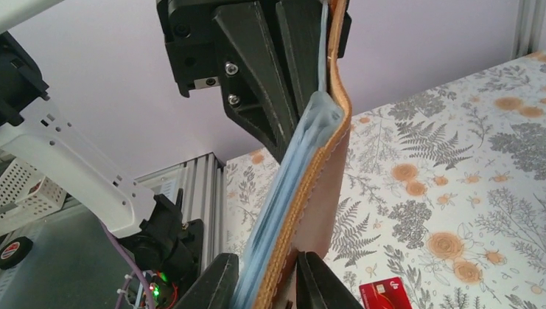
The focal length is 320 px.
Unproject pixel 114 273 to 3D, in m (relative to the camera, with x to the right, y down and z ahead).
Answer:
(-0.295, 0.222, 0.576)

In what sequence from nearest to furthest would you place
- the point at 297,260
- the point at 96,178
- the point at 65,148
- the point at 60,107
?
the point at 297,260 → the point at 65,148 → the point at 96,178 → the point at 60,107

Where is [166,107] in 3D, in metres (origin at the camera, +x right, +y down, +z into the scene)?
(-0.233, -0.103, 0.688)

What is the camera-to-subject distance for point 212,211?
624 mm

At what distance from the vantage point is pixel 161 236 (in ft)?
1.423

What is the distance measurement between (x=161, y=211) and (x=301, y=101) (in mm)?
381

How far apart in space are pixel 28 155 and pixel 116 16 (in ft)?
1.132

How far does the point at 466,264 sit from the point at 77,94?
74.8cm

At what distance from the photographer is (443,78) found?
0.716m

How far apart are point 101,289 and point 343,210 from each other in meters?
0.453

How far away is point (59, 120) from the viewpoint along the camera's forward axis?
350 mm

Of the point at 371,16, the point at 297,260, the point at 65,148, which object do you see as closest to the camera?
the point at 297,260

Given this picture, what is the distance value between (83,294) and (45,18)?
19.92 inches

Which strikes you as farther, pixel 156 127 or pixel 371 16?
pixel 156 127

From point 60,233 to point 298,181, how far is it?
845 millimetres

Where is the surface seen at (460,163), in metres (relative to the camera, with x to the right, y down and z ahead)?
(0.302, 0.014, 0.513)

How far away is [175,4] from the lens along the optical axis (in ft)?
0.458

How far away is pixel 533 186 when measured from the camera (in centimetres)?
44.5

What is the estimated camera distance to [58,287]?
0.596 metres

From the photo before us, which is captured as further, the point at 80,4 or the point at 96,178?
the point at 80,4

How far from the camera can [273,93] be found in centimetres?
12.7

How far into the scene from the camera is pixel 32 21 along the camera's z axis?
55.9cm
